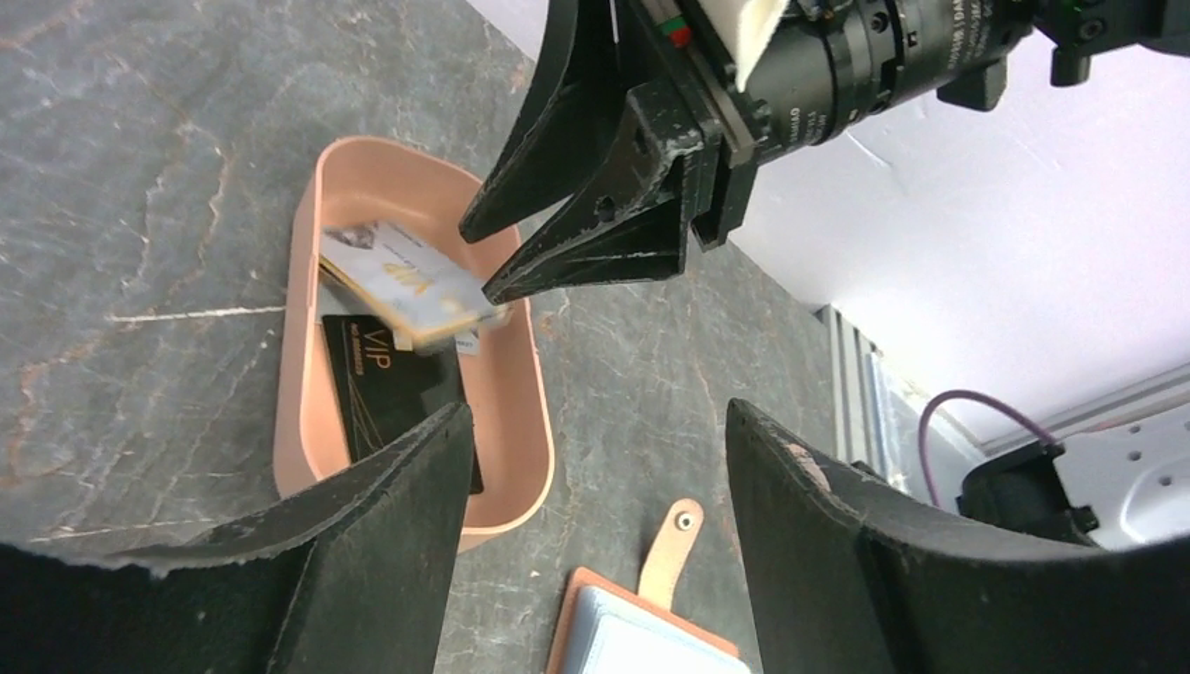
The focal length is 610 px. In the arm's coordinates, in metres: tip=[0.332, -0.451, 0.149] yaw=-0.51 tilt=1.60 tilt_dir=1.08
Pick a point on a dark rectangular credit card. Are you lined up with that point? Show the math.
Dark rectangular credit card: at (395, 385)
Where the gripper would land if lowered straight down: (393, 578)
Offset right in the image ≈ -0.021 m
Offset up in the image ≈ 0.077 m
Image right, in the arm's axes = (cos(yaw), sin(yaw)) = (cos(-0.51), sin(-0.51)) = (0.873, -0.488)
Image up, in the arm's axes = (-sin(yaw), cos(yaw)) = (0.488, 0.873)
Move = offset right × image right + offset up × image up = -0.021 × (0.873, -0.488) + 0.077 × (0.488, 0.873) = (0.019, 0.077) m
New position = tip + move = (0.332, -0.451) + (0.019, 0.077) = (0.351, -0.374) m
Distance to move = √(0.019² + 0.077²) = 0.079 m
Lined up (within 0.02 m)? 0.079 ≥ 0.02, so no
